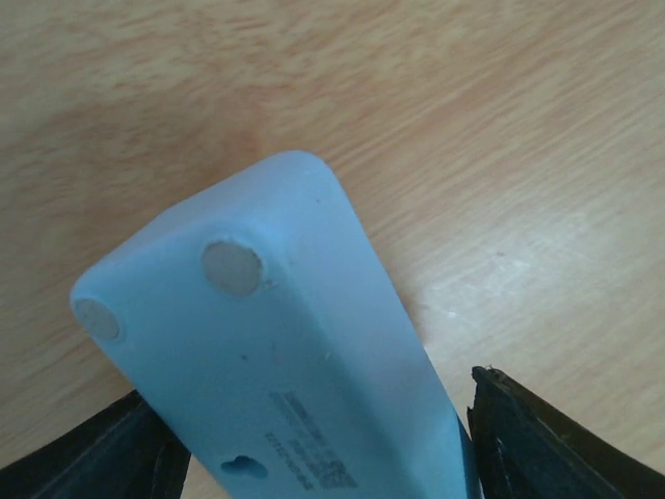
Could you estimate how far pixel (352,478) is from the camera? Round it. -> approximately 7 cm
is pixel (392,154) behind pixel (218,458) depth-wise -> yes
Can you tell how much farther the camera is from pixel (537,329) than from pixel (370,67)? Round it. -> approximately 3 cm
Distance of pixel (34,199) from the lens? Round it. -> approximately 8 cm
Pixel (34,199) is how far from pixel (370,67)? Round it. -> approximately 8 cm
